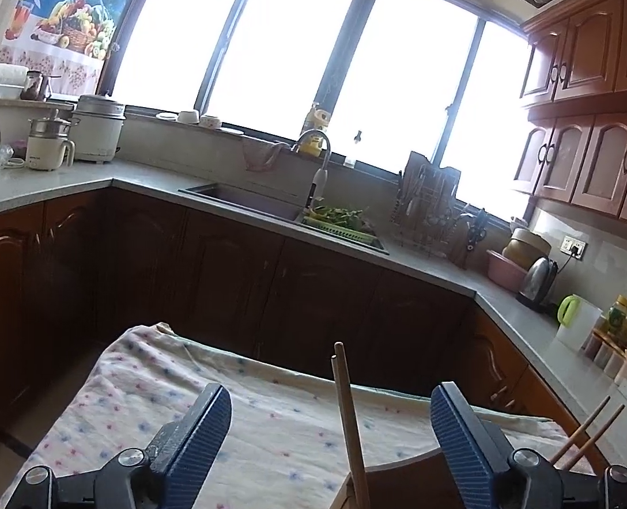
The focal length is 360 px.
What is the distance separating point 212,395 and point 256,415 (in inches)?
12.71

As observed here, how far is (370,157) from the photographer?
1.809 meters

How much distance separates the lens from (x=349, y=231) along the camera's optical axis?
4.273ft

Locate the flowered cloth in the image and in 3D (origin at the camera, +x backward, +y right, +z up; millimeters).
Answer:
[241, 470], at (-298, -73, -210)

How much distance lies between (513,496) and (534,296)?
4.808ft

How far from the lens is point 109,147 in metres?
1.412

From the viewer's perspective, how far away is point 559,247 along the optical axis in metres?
1.477

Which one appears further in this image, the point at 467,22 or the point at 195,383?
the point at 467,22

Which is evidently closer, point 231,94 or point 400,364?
point 400,364

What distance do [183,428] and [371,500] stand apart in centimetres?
15.0

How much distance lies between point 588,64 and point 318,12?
1393 mm

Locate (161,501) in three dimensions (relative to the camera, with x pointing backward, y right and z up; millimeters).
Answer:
(-60, -35, -54)

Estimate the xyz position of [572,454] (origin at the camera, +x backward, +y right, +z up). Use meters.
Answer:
(-0.427, 0.458, -0.338)

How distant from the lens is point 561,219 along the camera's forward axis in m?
1.534

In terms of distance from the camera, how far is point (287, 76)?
5.780 ft

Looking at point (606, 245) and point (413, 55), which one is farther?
point (413, 55)

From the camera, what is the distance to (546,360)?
28.30 inches

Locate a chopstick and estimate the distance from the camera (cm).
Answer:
(352, 436), 16.2 cm

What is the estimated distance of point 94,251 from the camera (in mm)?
1195
